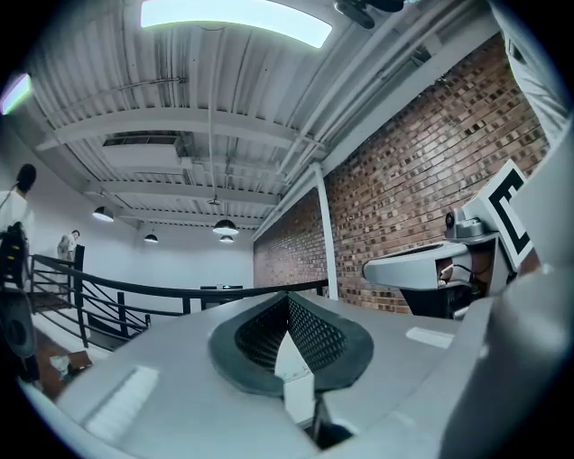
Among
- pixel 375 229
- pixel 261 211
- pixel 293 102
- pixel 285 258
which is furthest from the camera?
pixel 261 211

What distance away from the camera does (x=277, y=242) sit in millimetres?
3713

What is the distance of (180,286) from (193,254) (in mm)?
1571

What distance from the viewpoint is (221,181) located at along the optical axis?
2890mm

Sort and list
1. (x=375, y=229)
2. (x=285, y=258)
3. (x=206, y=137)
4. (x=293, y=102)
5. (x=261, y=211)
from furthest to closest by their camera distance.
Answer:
(x=261, y=211), (x=285, y=258), (x=206, y=137), (x=293, y=102), (x=375, y=229)

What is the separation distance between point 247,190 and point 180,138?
6.545 ft

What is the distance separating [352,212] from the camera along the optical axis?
143.2 centimetres

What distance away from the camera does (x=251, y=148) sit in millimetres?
2055

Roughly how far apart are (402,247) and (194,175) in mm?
3636

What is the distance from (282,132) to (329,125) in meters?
0.645

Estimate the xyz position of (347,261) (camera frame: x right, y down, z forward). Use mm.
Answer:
(689, 370, 1445)

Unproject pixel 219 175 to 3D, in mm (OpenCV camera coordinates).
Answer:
(-1464, -1178, 2664)

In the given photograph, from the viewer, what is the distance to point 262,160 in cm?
235.5

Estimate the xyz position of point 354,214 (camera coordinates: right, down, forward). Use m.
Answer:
(0.745, -0.169, 1.411)

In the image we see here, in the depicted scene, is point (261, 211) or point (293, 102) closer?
point (293, 102)

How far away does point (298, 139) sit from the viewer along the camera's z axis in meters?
1.484

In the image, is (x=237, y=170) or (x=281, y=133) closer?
(x=281, y=133)

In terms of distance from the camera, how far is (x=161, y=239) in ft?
16.142

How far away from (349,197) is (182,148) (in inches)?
98.16

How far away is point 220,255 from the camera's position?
6.153 meters

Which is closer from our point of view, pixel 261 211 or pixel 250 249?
pixel 261 211

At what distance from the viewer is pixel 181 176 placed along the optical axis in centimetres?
243.7

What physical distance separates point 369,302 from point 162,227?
7.732m
